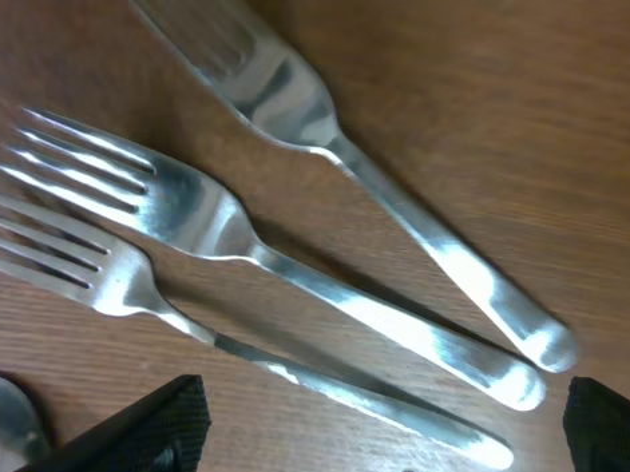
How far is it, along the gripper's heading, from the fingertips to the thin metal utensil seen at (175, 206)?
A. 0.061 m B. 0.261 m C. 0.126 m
A
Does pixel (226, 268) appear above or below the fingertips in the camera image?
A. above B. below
A
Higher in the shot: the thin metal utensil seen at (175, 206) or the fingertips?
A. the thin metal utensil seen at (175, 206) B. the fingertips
A
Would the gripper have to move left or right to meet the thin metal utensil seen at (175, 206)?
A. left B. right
A
